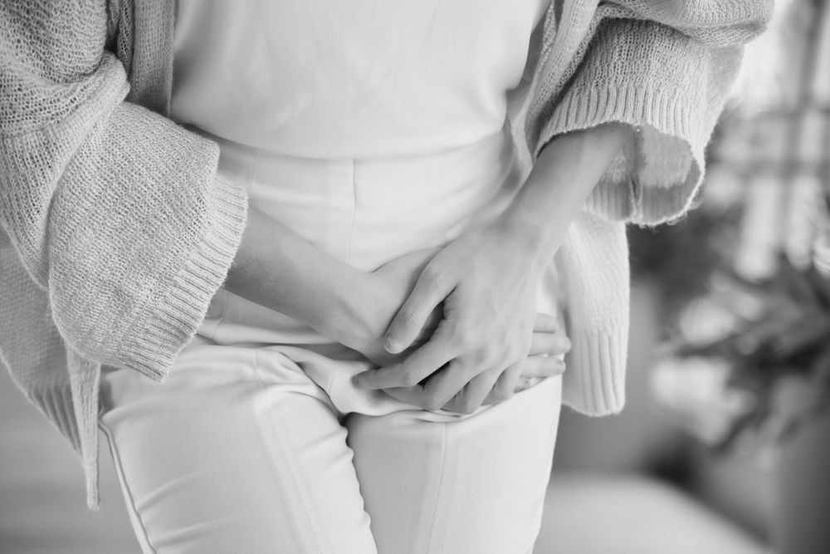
Could you estimate how far the ribbed cuff at pixel [190, 288] is from the camera?

Around 93.5 centimetres

What's the distance from my viewpoint to the spot at pixel [524, 442]?

Around 105.2 centimetres

Guess how far the spot at pixel [5, 322] is from the lens.

Around 107.0 centimetres

how far away is the spot at pixel [181, 290] from the ribbed cuff at pixel [190, 288]

Around 0.7 centimetres

